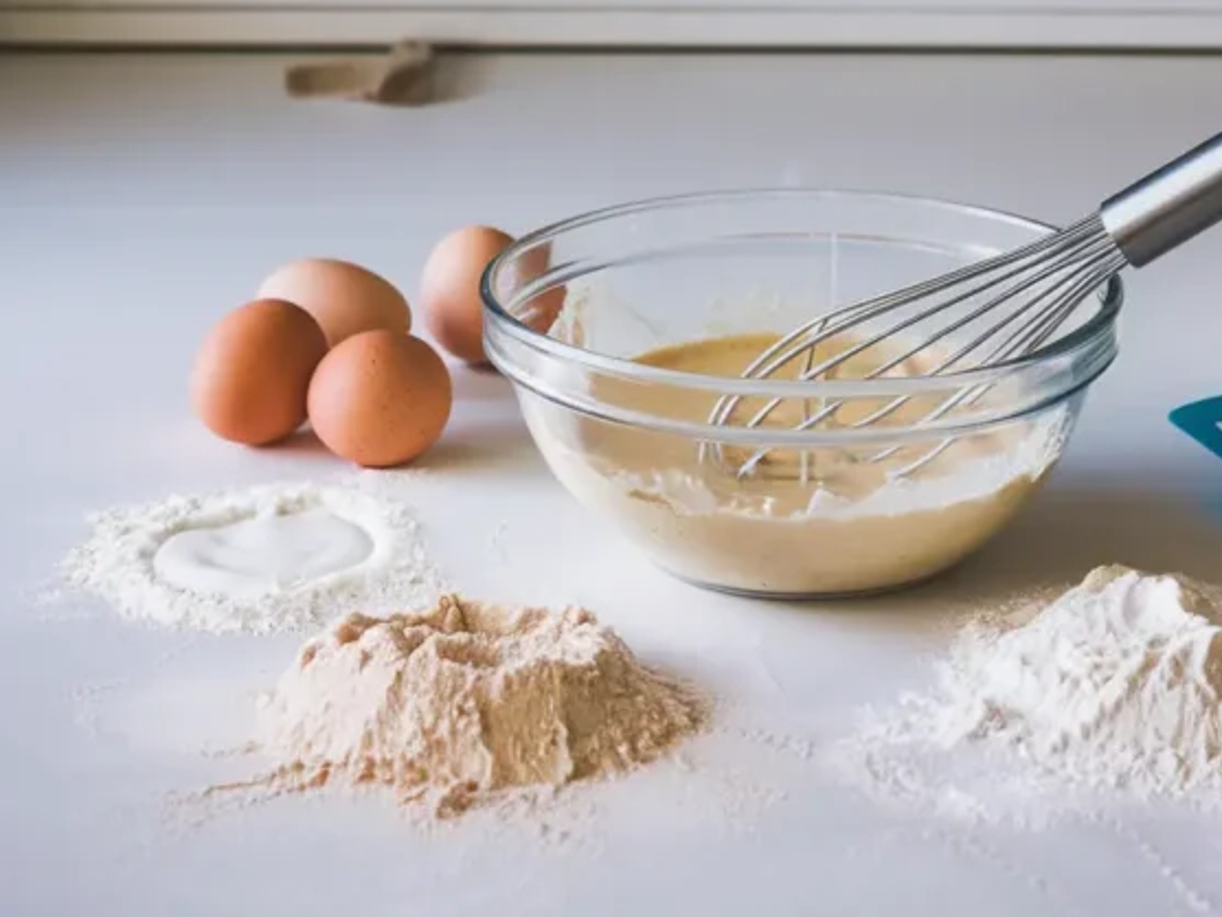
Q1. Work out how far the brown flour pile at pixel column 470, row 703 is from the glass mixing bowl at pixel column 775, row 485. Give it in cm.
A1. 14.1 cm.

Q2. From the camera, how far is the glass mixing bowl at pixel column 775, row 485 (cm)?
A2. 106.2 cm.

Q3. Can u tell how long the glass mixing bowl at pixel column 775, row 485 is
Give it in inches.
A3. 7.1 in.

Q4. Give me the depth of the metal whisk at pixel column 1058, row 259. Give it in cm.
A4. 110.8 cm.

